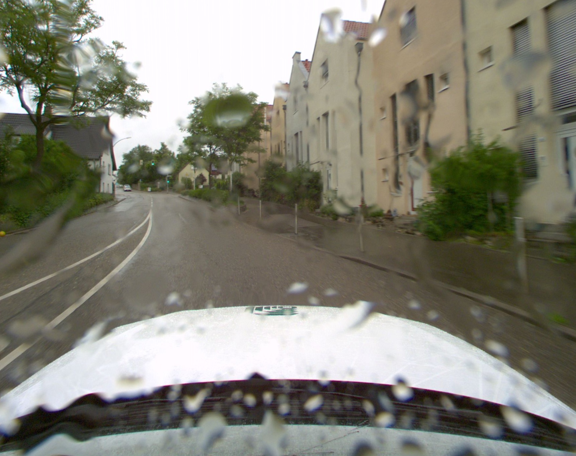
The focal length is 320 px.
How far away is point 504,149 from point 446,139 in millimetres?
2210

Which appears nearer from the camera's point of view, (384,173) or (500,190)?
(500,190)

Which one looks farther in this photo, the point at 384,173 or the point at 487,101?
the point at 384,173

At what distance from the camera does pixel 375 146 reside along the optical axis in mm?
14247

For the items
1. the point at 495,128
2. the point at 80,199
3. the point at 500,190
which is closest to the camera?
the point at 500,190

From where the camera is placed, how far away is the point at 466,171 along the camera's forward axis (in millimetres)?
7766

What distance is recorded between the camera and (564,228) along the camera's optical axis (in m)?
5.76

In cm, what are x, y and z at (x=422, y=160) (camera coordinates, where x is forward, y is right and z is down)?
(1187, 488, -249)

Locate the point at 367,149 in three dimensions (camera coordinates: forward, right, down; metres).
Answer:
(14.16, 3.50, -3.47)

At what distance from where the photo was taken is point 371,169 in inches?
563

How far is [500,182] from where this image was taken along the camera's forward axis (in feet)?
27.0

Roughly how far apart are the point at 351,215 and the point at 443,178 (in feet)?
17.5

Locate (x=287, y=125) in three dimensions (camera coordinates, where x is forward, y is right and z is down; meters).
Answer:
(23.59, -0.10, -7.68)

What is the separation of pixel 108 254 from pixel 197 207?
1441cm

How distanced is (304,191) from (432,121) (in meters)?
7.88

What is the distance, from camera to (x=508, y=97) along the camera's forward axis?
8.18 m

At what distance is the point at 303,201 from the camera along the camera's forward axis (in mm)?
17433

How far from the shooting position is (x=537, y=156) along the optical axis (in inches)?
302

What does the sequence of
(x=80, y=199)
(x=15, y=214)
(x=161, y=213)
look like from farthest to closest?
(x=80, y=199) → (x=161, y=213) → (x=15, y=214)

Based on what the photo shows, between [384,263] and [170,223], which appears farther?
[170,223]

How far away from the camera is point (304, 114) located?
19680 millimetres

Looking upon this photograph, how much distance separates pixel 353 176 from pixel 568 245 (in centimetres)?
887

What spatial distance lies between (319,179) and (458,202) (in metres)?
10.3
